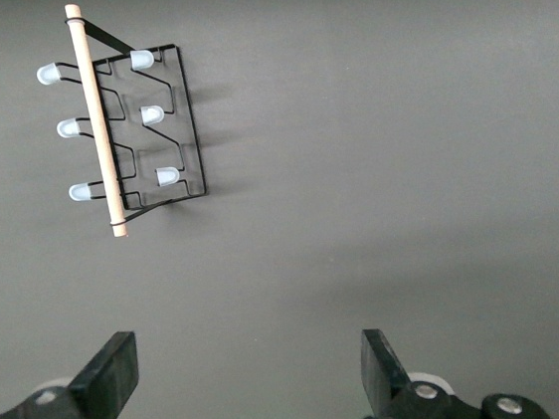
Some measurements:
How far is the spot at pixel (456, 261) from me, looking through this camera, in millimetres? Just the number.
614

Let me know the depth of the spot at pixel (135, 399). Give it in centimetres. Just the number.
66

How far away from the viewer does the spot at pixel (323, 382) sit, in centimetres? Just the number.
65

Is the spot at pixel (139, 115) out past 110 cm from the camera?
No.

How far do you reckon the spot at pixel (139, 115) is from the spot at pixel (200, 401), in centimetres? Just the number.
49

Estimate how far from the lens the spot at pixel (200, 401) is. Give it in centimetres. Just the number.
66

